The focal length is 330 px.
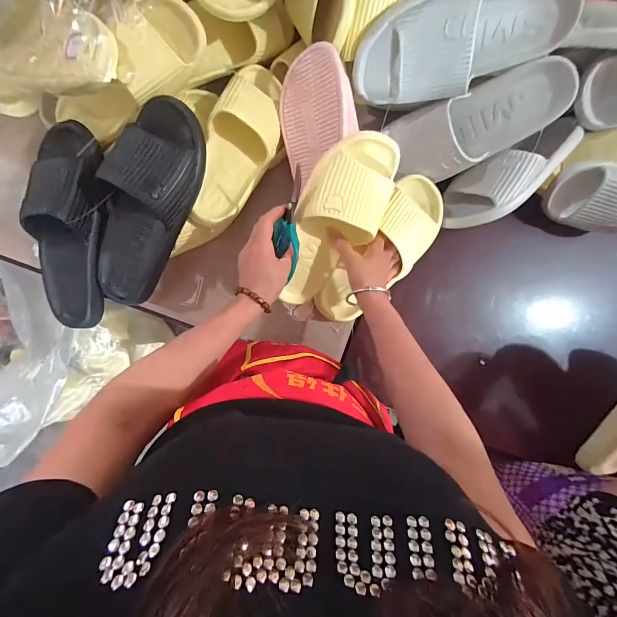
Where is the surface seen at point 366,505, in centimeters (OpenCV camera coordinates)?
(3.0, 10.4, 18.1)

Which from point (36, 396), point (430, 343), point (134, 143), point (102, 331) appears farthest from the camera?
point (102, 331)

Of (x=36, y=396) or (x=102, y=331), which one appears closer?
(x=36, y=396)

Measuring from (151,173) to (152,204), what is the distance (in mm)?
39

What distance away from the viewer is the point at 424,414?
0.35m

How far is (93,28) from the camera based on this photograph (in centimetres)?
34.6

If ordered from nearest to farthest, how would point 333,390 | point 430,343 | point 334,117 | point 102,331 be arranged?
point 333,390
point 334,117
point 430,343
point 102,331

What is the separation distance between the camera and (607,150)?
523mm

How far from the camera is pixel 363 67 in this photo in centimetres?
43.3

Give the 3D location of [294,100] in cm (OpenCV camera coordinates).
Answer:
(-2.0, -29.4, 45.7)

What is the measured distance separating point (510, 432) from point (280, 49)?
2.346 feet

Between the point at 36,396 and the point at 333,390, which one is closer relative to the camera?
the point at 333,390

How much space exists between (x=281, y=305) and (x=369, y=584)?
0.41 meters

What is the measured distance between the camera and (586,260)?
24.42 inches

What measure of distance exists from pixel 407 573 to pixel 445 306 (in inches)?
18.41

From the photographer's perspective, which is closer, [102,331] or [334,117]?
[334,117]

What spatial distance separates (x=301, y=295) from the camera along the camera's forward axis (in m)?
0.49

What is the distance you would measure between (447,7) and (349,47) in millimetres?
123

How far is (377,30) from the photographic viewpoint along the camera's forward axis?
0.41 m

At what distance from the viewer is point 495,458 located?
60.2 centimetres

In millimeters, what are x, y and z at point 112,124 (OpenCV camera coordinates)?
(-281, -264, 456)

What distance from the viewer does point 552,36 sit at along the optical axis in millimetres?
431

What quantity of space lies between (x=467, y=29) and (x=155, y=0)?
1.220 feet
